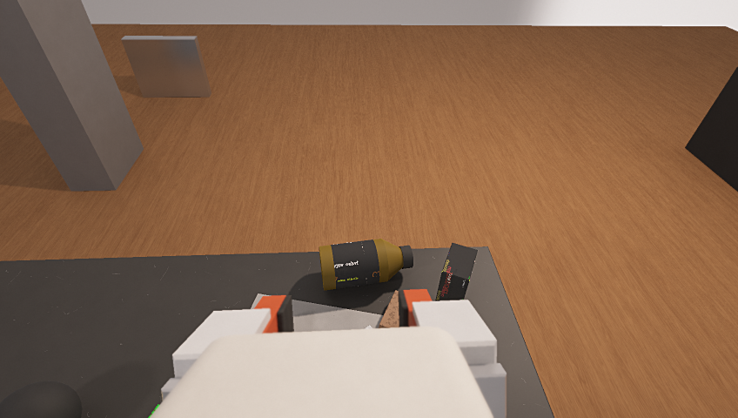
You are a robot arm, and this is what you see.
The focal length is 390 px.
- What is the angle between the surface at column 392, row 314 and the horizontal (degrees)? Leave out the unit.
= 0
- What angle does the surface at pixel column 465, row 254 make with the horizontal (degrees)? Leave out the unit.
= 0
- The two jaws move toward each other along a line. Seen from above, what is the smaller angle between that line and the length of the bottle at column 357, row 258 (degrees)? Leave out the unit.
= 9
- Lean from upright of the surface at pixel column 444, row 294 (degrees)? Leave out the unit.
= 0
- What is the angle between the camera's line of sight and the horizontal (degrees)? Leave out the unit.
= 42
